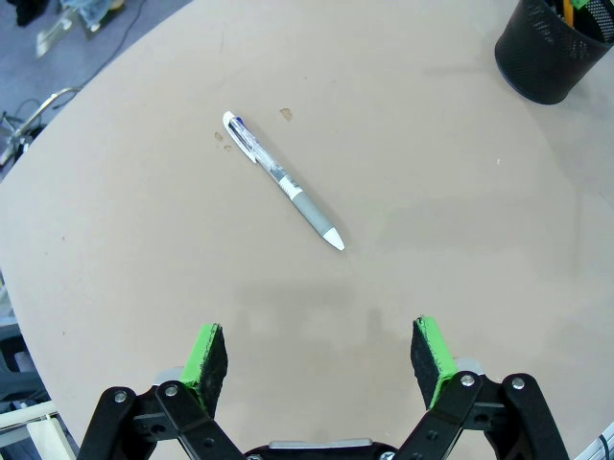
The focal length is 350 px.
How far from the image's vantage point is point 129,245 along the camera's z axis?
267 mm

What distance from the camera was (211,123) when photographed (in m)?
0.270

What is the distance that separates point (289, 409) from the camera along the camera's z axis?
0.232 metres

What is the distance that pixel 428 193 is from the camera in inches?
9.35

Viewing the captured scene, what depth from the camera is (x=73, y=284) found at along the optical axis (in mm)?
272

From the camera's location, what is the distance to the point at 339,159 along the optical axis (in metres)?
0.250

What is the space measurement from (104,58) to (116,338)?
1.600 m

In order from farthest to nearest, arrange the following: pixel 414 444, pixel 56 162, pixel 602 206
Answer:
pixel 56 162 > pixel 602 206 > pixel 414 444

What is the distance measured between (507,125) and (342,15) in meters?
0.170

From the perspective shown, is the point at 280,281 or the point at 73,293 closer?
the point at 280,281

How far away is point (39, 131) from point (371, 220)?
67.51 inches

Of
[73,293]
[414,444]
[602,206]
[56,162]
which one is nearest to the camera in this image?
[414,444]

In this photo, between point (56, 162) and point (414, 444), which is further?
point (56, 162)

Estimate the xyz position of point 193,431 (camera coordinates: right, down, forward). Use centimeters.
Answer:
(-2.9, 5.0, 7.6)

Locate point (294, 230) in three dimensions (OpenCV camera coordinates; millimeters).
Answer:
(-9, -3, 248)

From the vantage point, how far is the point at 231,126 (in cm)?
26.1

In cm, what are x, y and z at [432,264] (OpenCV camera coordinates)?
(8.7, 2.1, 23.1)

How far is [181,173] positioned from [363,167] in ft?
0.472

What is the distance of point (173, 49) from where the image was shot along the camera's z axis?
0.288m

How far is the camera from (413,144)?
9.60 inches

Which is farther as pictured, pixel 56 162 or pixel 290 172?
pixel 56 162

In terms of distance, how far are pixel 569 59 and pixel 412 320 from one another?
0.220 m

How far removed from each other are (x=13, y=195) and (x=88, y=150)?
0.135 metres
